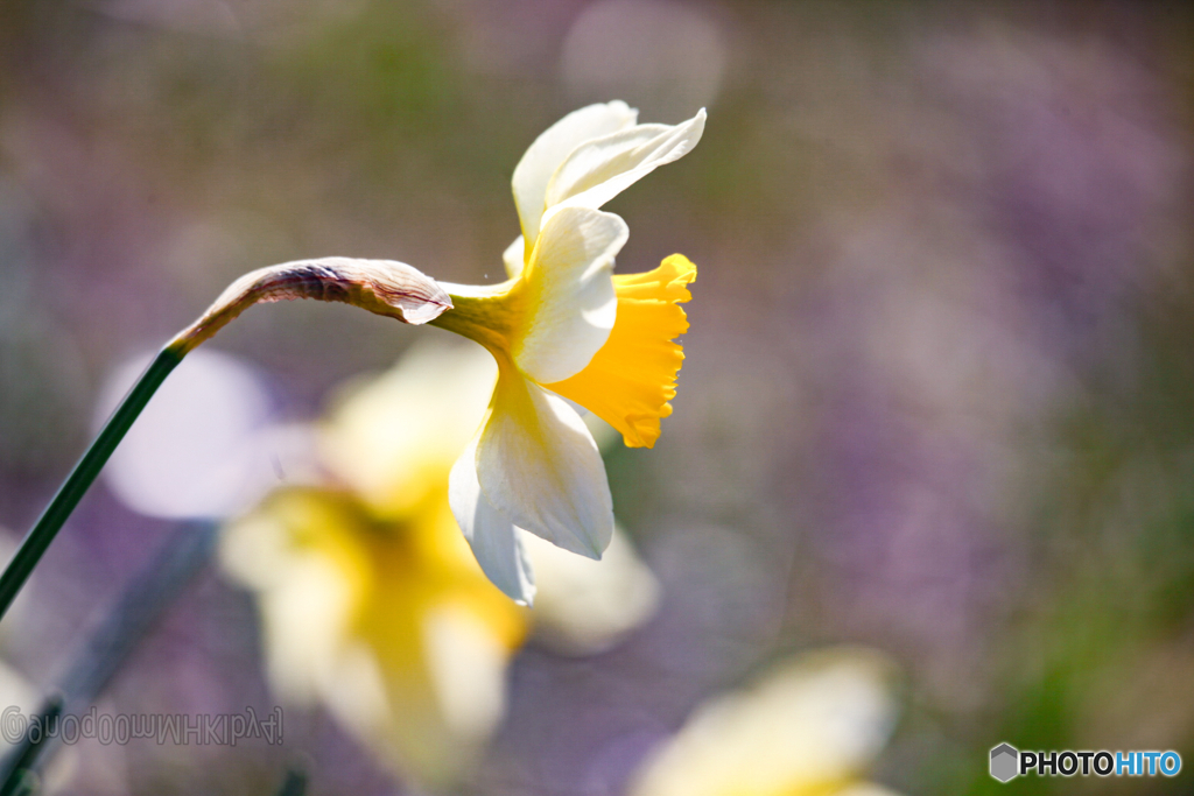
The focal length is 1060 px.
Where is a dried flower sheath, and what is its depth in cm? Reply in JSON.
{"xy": [325, 286], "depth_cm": 14.0}
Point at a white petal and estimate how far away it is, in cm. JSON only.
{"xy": [543, 467], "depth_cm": 16.3}
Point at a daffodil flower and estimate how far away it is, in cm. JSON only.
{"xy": [567, 342], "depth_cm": 15.5}
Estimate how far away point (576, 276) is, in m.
0.155
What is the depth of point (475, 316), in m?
0.166
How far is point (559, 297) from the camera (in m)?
0.158
